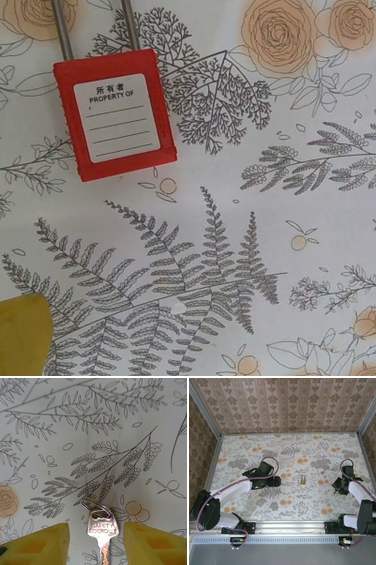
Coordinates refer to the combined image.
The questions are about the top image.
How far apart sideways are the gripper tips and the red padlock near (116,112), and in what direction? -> Around 4 centimetres to the left.
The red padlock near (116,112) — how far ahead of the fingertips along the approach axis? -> 7 centimetres forward.
